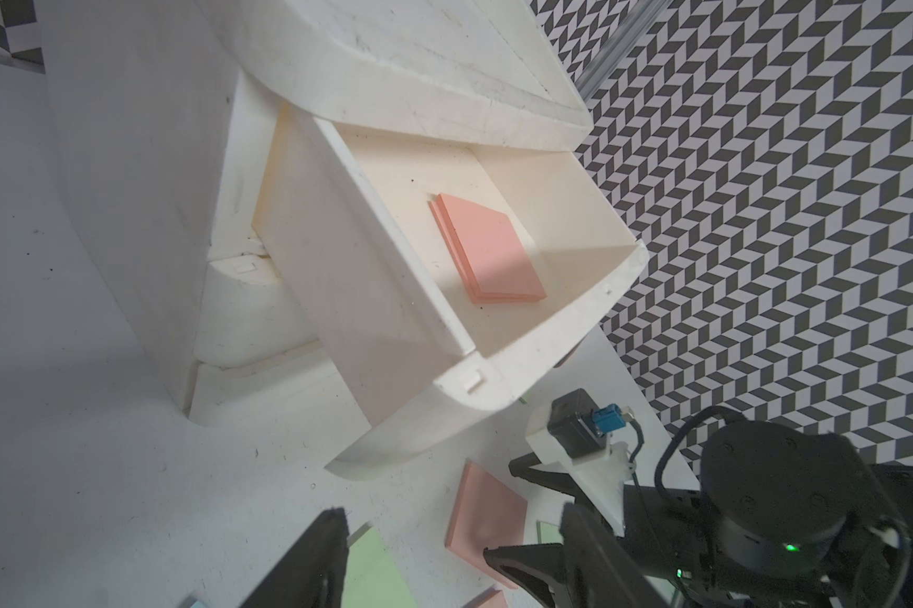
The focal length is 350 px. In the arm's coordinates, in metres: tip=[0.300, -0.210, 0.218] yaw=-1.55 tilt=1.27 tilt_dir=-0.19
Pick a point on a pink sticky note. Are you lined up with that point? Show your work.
Pink sticky note: at (488, 514)
Spot straight below the gripper: (266, 596)
Error right in the picture ≈ 0.185 m
Error up in the picture ≈ 0.069 m
Picture right, in the arm's axes = (cos(yaw), sin(yaw)) = (cos(-1.55), sin(-1.55)) = (0.021, -1.000)
Picture up, in the arm's axes = (-sin(yaw), cos(yaw)) = (1.000, 0.021)
Move = error right * picture right + error up * picture up = 0.185 * (0.021, -1.000) + 0.069 * (1.000, 0.021) = (0.073, -0.184) m
Target = tip + move = (0.300, -0.210) + (0.073, -0.184) = (0.373, -0.394) m
Distance to move = sqrt(0.073^2 + (-0.184)^2) = 0.198 m
Lined up (within 0.02 m)? 0.198 >= 0.02, so no
